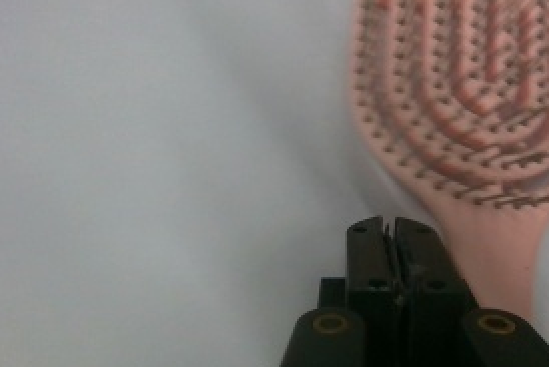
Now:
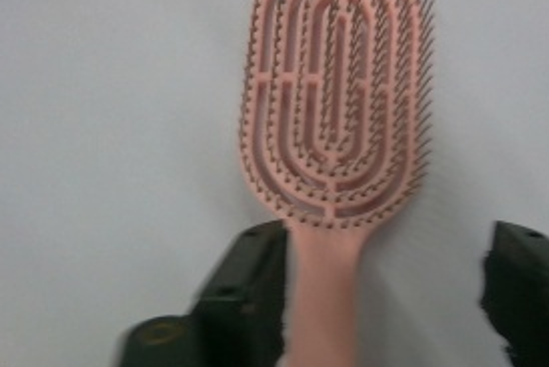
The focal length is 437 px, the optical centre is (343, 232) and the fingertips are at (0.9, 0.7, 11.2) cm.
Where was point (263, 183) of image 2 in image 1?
[392, 140]
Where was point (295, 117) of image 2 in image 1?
[436, 43]
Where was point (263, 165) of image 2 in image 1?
[391, 114]
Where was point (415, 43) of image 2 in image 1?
out of view
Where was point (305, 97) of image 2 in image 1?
[448, 19]
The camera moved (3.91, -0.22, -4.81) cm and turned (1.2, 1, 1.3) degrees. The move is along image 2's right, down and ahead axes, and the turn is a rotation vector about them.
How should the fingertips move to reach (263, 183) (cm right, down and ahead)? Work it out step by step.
Same point in image 1: (392, 140)
Lens distortion: small
Without the rotation = (392, 140) rotated by (-1.2, -1, -1.3) degrees = (382, 149)
Parallax in x = 382 - 263 = 119 px
Pixels from centre = 382 - 343 = 39 px
Depth = (focal length * move right - pixels from centre * move ahead) / parallax = (437 * 3.91 - 39 * (-4.81)) / 119 = (1708.67 - (-187.59)) / 119 = 1896.26 / 119 = 15.9 cm
Right of the camera = (x - centre x) * depth / focal length = (263 - 343) * 15.9 / 437 = -2.9 cm
Down from the camera = (y - centre y) * depth / focal length = (183 - 232) * 15.9 / 437 = -1.8 cm
From the fingertips = (right, down, depth) - fingertips = (-2.9, -1.8, 15.9) - (0.9, 0.7, 11.2) = (-3.8, -2.5, 4.7) cm
Is that point where the fingertips would close? no
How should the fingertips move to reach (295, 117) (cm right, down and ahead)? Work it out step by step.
Same point in image 1: (436, 43)
Lens distortion: small
Without the rotation = (436, 43) rotated by (-1.2, -1, -1.3) degrees = (423, 52)
Parallax in x = 423 - 295 = 128 px
Pixels from centre = 423 - 343 = 80 px
Depth = (focal length * move right - pixels from centre * move ahead) / parallax = (437 * 3.91 - 80 * (-4.81)) / 128 = (1708.67 - (-384.8)) / 128 = 2093.47 / 128 = 16.4 cm
Right of the camera = (x - centre x) * depth / focal length = (295 - 343) * 16.4 / 437 = -1.8 cm
Down from the camera = (y - centre y) * depth / focal length = (117 - 232) * 16.4 / 437 = -4.3 cm
From the fingertips = (right, down, depth) - fingertips = (-1.8, -4.3, 16.4) - (0.9, 0.7, 11.2) = (-2.7, -5.0, 5.2) cm
Is that point where the fingertips would close? no
